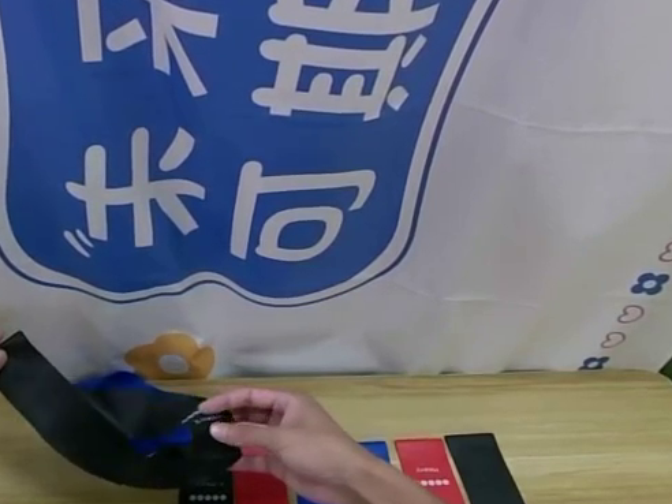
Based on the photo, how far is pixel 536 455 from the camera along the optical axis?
69.9 cm

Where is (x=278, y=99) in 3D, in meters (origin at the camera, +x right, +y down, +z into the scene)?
(-0.043, -0.121, 0.479)

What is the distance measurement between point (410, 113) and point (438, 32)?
7.4cm

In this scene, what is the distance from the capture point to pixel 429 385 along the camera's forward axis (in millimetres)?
774

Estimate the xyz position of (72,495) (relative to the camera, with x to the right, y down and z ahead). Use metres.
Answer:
(-0.249, 0.258, 0.580)

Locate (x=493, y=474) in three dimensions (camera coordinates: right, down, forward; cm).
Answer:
(15.4, 24.8, 67.1)

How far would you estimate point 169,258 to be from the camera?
60.5 cm

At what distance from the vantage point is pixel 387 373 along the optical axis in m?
0.792

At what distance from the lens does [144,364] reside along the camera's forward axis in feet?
2.320

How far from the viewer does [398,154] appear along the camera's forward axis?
23.02 inches

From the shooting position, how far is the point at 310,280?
2.177 feet

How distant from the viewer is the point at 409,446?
2.252 feet

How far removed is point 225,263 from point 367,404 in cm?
25.1

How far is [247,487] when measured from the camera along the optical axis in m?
0.605
